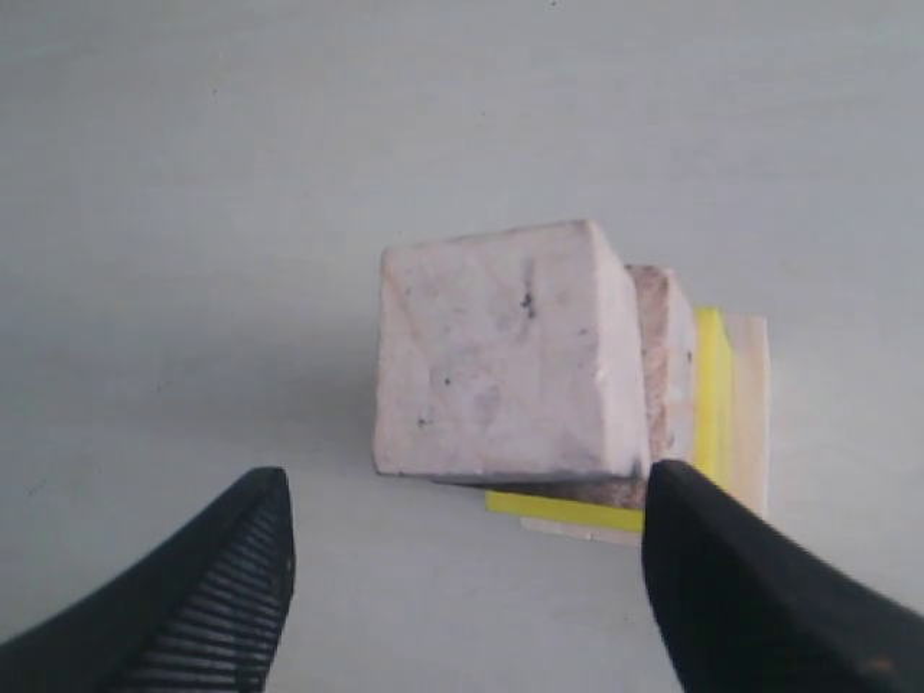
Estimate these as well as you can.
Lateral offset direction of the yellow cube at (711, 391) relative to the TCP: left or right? Right.
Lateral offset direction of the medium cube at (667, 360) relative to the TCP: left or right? Right.
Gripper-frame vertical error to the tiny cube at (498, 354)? 2.7 centimeters up.
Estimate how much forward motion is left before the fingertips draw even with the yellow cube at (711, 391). 6.7 centimeters.
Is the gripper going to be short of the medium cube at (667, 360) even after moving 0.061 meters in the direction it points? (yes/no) No.
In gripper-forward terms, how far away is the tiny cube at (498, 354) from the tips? 0.5 centimeters.
